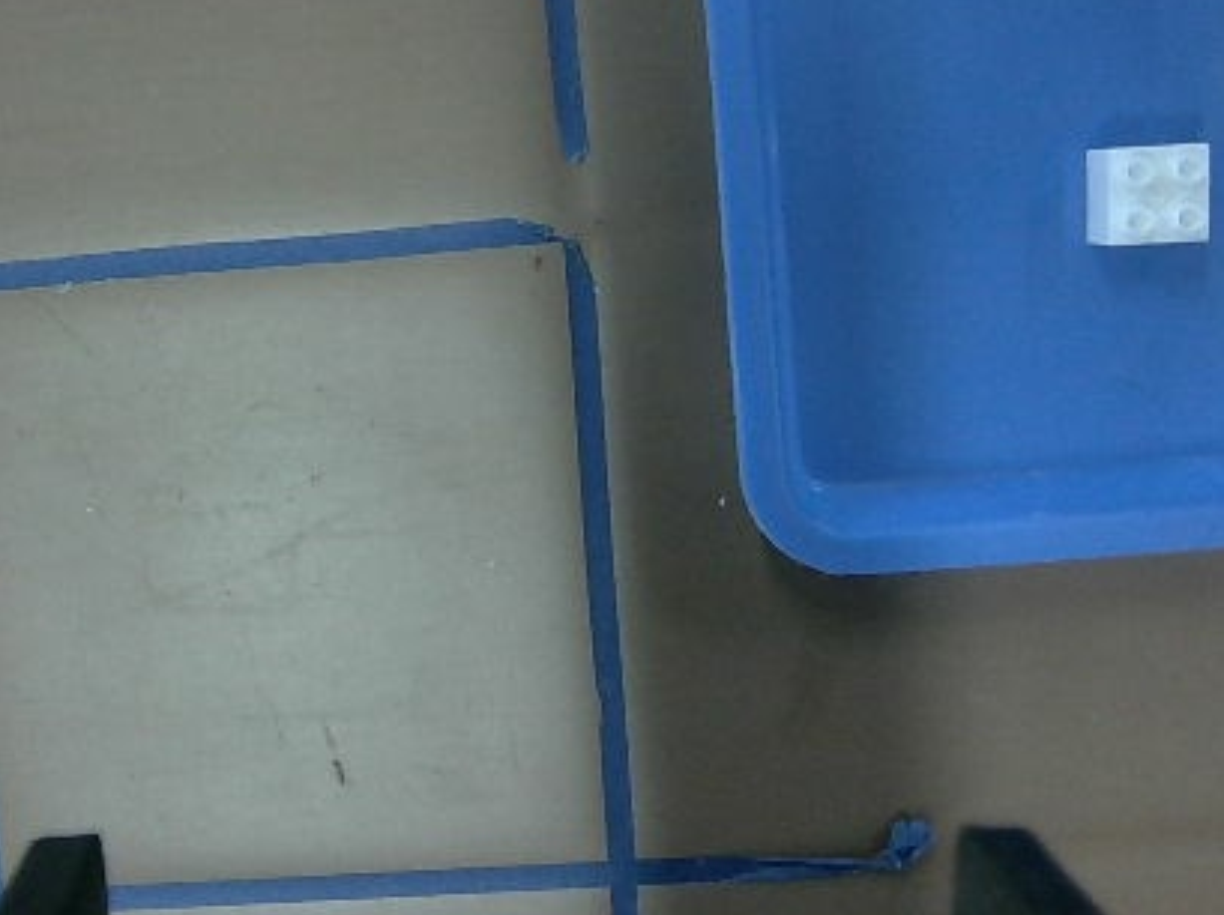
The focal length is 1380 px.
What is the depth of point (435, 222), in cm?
49.8
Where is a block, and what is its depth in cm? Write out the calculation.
Location: (1144, 186)
Edge pixels: (1147, 148), (1147, 243)
Apparent size = 243 - 148 = 95 px
Real size ≈ 3.2 cm
Depth = focal length · real size / apparent size = 1380 · 3.2 / 95 = 46.5 cm
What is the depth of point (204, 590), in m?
0.52
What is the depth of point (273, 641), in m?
0.52
